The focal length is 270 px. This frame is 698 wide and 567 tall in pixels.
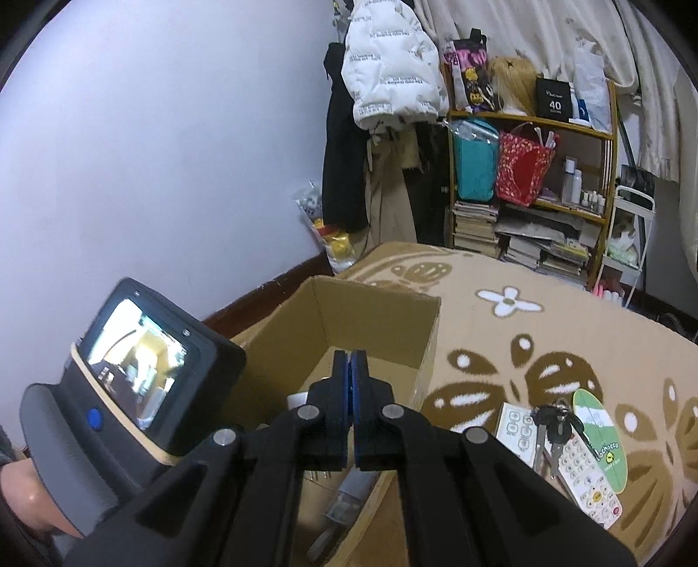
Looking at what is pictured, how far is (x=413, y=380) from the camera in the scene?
0.941 ft

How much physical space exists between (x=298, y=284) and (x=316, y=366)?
104.4 cm

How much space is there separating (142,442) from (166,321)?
2.18 inches

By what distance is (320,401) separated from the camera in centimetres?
8.9

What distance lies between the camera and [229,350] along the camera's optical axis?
0.333 ft

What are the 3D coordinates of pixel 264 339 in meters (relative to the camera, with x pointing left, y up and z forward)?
(0.078, -0.046, 0.235)

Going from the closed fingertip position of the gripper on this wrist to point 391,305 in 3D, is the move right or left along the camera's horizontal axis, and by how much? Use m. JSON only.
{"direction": "right", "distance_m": 0.040}

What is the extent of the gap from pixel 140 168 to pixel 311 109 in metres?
0.795

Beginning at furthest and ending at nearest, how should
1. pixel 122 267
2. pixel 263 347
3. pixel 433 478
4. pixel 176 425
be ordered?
pixel 122 267 → pixel 263 347 → pixel 176 425 → pixel 433 478

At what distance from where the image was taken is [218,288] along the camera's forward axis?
106.8 cm

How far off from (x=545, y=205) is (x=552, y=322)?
74.5 centimetres

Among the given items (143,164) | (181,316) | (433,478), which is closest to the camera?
(433,478)

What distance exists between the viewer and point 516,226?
0.929 meters

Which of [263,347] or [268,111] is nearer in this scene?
[263,347]

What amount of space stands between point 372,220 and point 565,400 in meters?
1.030

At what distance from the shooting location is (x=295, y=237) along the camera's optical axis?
1.264 meters

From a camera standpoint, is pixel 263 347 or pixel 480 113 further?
pixel 480 113

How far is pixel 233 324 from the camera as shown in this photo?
1.136 m

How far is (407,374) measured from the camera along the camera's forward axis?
11.60 inches

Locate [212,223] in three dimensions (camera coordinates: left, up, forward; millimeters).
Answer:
(547, 262, 958)

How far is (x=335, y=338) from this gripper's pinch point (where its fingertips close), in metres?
0.207

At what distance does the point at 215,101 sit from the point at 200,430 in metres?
1.140

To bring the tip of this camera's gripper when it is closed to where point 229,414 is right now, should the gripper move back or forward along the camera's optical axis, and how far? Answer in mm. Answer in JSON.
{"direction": "forward", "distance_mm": 73}

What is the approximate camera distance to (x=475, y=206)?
96.2cm

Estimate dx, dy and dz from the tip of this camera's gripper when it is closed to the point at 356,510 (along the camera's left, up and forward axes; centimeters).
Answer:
(-0.5, -13.8, 3.0)

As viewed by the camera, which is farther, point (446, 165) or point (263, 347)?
point (446, 165)

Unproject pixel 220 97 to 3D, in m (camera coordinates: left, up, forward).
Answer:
(0.508, 0.755, 0.771)
